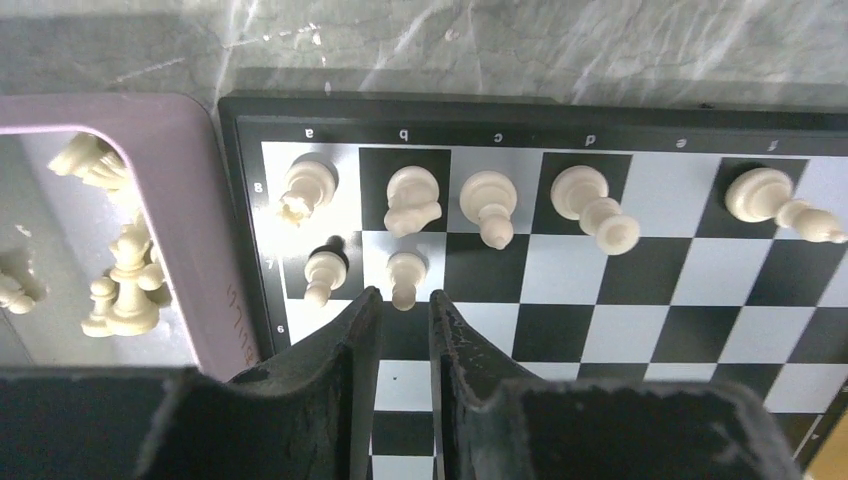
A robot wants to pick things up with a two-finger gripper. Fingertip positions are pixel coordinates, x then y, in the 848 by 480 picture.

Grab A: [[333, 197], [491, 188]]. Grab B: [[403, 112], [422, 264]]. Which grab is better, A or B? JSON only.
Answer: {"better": "B", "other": "blocked"}

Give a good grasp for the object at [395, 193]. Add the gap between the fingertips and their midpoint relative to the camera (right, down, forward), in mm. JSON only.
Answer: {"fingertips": [[408, 150], [414, 235]], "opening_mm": 31, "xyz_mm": [-4, -16, 147]}

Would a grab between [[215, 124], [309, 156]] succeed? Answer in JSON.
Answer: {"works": false, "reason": "finger_hits_object"}

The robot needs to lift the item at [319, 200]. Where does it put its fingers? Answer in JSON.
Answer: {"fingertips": [[286, 238], [340, 135]]}

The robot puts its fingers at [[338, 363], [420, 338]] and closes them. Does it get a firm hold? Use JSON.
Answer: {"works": false, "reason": "misses"}

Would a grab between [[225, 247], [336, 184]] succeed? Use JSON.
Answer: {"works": false, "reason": "misses"}

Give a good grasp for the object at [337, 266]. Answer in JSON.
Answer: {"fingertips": [[261, 252], [386, 290]]}

